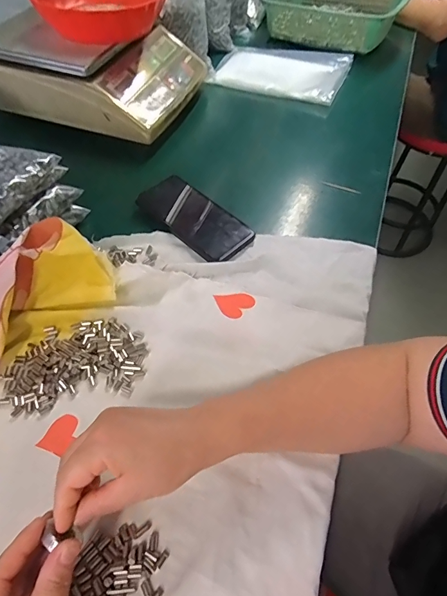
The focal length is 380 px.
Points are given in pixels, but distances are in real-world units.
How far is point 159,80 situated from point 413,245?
127.6 cm

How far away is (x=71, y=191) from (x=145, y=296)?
0.592 feet

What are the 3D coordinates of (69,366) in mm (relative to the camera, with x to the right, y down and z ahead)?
(-156, 70, 371)

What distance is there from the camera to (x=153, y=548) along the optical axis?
277 mm

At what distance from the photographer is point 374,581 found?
39.9 cm

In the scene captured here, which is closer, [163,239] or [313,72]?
[163,239]

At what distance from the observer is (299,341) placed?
16.00 inches

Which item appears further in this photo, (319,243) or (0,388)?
(319,243)

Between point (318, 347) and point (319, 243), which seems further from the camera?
point (319, 243)

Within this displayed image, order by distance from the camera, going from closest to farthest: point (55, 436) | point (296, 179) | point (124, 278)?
point (55, 436), point (124, 278), point (296, 179)

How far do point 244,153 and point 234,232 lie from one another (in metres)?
0.299

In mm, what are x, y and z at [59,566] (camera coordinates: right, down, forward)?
(-104, 171, 219)

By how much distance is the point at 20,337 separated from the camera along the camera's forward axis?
38.0 cm

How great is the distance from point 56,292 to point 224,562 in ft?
1.019

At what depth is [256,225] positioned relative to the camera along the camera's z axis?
0.774 metres

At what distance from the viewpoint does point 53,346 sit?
383mm

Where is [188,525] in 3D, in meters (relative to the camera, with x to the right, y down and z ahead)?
(-0.029, 0.187, 0.289)

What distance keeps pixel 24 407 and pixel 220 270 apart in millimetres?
262

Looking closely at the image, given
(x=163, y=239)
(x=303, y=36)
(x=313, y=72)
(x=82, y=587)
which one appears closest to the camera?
(x=82, y=587)

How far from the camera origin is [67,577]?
219 mm

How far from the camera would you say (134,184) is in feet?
2.466

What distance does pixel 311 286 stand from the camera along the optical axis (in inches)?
18.12

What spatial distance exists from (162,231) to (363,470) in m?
0.385
